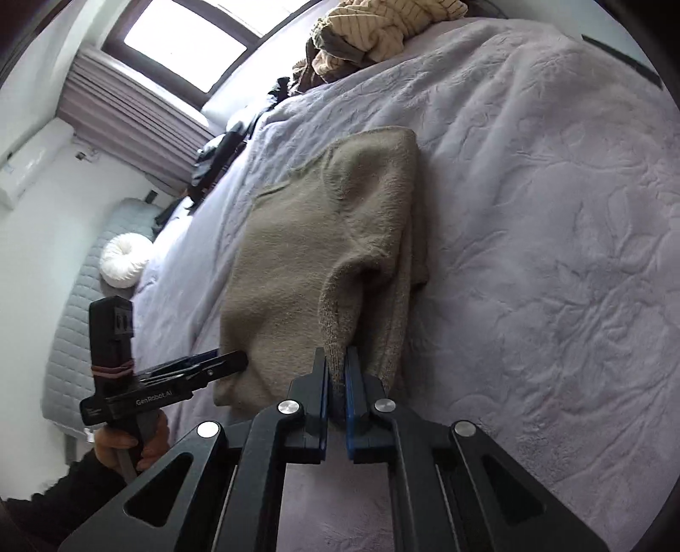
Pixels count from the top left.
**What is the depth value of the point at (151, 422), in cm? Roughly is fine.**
~18 centimetres

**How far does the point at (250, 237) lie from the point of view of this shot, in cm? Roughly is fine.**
~27 centimetres

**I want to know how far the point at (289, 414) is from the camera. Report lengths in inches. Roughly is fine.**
~3 inches

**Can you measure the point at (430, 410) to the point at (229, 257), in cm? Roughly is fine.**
~38 centimetres

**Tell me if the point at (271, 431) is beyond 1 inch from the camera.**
yep

